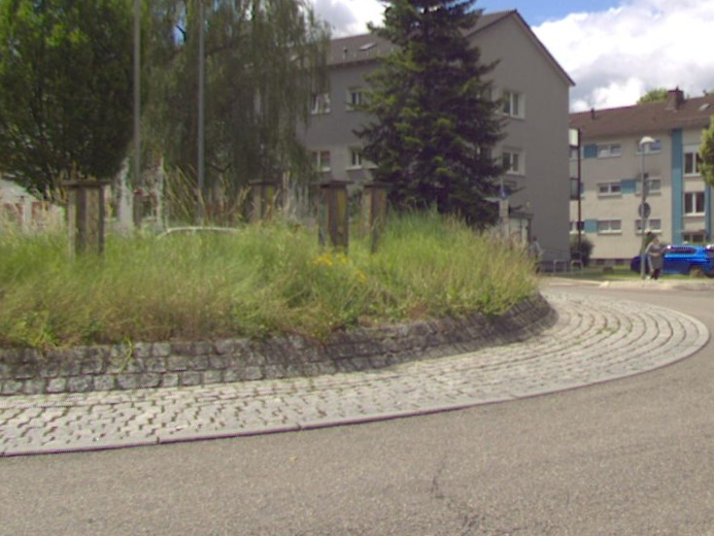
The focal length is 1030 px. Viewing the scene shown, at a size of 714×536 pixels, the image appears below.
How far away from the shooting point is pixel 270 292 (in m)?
11.0

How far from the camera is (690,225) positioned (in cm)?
6540

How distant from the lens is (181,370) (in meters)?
9.60

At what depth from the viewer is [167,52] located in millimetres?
41079

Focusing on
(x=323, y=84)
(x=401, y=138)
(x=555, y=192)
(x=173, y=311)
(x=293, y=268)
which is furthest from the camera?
(x=555, y=192)

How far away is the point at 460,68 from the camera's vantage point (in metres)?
40.8

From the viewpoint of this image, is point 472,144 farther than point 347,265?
Yes

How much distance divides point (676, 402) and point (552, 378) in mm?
1501

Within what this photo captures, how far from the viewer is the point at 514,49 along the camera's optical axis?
50.1 meters

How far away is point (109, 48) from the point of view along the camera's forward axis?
2954 centimetres

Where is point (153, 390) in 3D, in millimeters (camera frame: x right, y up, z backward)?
(-1762, -1038, -9362)

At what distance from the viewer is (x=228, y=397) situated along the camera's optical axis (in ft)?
30.9

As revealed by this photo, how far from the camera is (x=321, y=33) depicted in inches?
1614

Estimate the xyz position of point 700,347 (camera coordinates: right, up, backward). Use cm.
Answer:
(418, -96, -1219)

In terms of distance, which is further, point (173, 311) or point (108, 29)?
point (108, 29)

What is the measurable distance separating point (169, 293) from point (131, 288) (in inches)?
14.2

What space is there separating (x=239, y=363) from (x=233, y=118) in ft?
105

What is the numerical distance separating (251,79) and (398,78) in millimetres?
5771

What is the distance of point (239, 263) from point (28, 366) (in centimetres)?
294

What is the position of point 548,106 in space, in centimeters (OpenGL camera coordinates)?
(1004, 819, -5254)

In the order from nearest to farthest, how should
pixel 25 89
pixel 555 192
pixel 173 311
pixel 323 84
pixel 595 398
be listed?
1. pixel 595 398
2. pixel 173 311
3. pixel 25 89
4. pixel 323 84
5. pixel 555 192

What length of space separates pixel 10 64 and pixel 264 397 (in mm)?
22861

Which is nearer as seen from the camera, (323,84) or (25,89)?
(25,89)
